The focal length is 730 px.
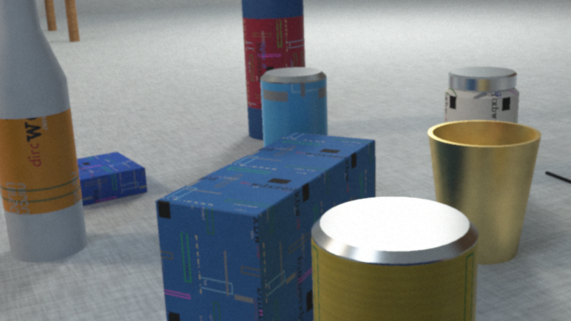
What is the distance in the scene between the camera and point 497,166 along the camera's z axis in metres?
0.507

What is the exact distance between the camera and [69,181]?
22.71 inches

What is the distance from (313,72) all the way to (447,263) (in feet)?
1.017

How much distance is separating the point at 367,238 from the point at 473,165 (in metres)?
0.225

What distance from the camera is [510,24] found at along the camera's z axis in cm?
208.6

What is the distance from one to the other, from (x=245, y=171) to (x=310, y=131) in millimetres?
121

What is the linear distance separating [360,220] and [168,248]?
0.143m

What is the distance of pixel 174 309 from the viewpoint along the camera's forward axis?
1.435ft

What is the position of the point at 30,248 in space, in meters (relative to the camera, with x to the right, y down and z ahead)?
(-0.198, 0.068, 0.574)

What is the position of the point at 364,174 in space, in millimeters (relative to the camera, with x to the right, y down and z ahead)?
(56, 10, 521)

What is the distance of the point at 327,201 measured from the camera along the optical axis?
0.469 metres

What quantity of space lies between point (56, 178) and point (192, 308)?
0.645 feet

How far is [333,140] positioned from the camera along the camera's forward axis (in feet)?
1.754

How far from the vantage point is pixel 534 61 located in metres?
1.442

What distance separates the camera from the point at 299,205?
1.422 ft

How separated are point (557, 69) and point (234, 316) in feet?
3.597

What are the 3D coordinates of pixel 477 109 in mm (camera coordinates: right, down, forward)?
(181, -48, 691)

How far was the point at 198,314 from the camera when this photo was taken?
0.429 meters
